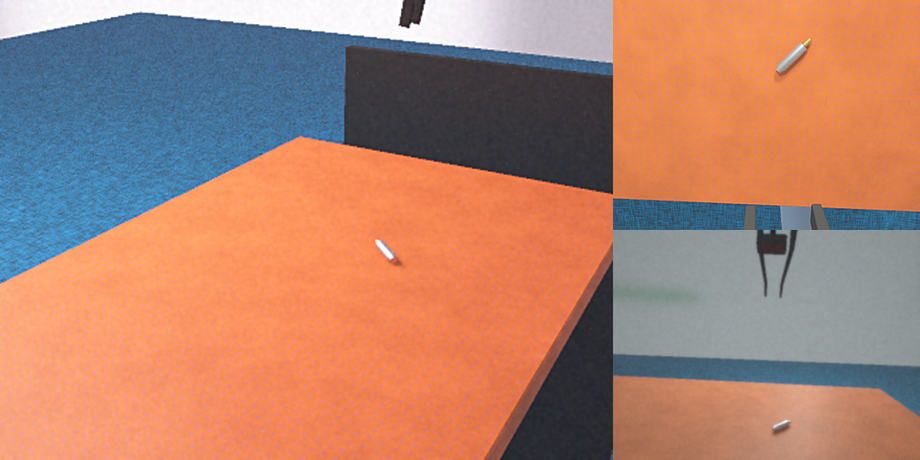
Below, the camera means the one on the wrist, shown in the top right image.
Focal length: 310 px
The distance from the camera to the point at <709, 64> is 0.38 m.
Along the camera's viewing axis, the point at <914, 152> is 0.42 m out.
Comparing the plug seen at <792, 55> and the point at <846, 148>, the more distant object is the point at <846, 148>.
